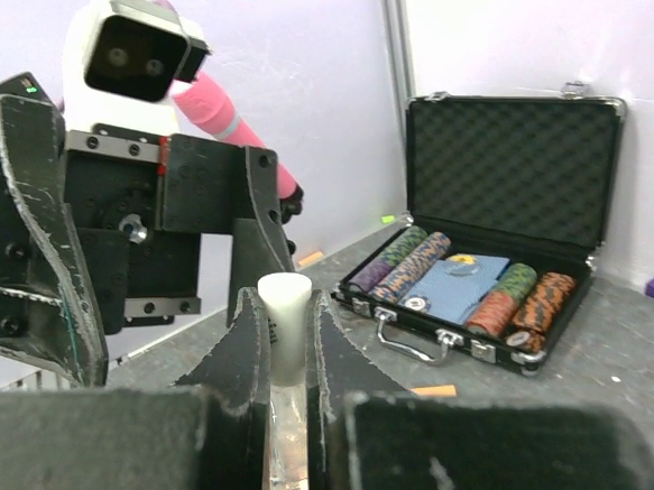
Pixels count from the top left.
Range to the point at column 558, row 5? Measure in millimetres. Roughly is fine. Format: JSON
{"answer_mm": 619}

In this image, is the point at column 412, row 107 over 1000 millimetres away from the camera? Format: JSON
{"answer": false}

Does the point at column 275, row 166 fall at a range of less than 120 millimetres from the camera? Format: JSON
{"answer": false}

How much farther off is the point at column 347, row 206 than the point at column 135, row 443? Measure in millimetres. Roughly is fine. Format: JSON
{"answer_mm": 929}

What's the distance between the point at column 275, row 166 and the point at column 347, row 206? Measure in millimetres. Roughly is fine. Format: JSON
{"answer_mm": 697}

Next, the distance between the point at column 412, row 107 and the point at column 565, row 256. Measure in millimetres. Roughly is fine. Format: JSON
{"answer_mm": 311}

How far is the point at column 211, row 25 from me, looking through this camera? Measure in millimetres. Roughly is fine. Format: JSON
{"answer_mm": 700}

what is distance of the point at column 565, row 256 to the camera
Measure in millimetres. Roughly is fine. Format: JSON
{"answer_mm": 684}

